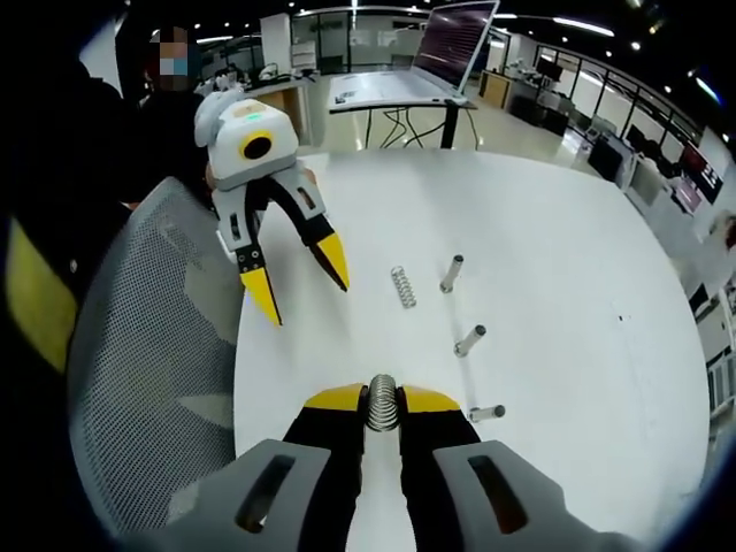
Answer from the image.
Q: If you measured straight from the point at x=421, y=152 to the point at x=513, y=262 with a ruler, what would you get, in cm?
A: Approximately 33.4 cm
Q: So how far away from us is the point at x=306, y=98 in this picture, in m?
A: Approximately 1.727 m
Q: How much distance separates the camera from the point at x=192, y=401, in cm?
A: Approximately 18.3 cm
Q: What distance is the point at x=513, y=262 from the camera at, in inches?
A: Approximately 12.5 in
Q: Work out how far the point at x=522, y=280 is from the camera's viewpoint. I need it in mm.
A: Approximately 300 mm
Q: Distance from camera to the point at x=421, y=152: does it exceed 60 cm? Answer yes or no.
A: No
